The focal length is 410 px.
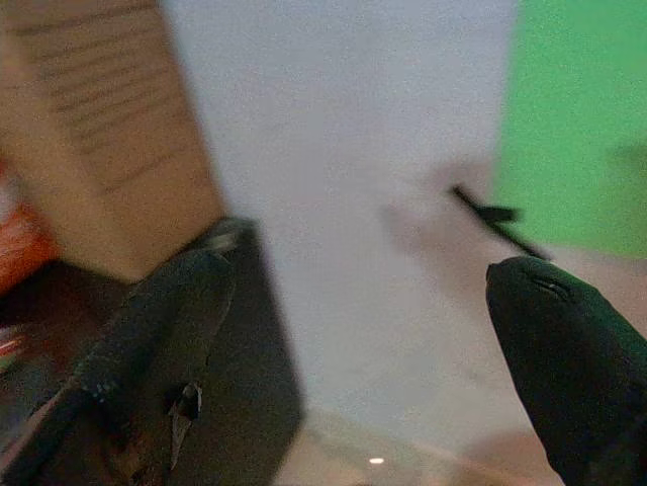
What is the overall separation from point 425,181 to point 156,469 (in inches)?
15.88

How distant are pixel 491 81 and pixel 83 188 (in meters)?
0.397

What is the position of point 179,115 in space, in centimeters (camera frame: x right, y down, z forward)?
(-17.3, -15.1, 48.1)

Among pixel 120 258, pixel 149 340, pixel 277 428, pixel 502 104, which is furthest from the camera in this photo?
pixel 277 428

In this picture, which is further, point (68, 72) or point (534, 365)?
point (68, 72)

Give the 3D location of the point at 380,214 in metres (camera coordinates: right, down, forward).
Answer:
(0.064, -0.035, 0.487)

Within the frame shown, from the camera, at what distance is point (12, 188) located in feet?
1.548

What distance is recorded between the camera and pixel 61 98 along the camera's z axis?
0.363m

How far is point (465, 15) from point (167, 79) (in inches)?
12.48

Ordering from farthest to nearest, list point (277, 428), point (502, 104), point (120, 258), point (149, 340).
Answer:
point (277, 428) → point (120, 258) → point (502, 104) → point (149, 340)

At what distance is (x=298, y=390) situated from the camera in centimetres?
80.4

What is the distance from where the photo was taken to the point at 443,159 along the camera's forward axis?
1.345 feet

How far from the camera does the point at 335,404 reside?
32.72 inches

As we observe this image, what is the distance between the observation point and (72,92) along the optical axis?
370mm

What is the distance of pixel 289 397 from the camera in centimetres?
77.8

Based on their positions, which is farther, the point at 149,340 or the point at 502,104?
the point at 502,104

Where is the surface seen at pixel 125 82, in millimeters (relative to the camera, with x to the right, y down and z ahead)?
(-203, -164, 412)

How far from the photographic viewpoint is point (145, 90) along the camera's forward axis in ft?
1.424

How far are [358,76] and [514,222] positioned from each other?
215 mm

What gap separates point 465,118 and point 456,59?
54 millimetres

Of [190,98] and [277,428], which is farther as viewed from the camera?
[277,428]

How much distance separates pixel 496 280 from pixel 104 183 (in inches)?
16.69

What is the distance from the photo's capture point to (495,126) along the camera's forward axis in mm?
371
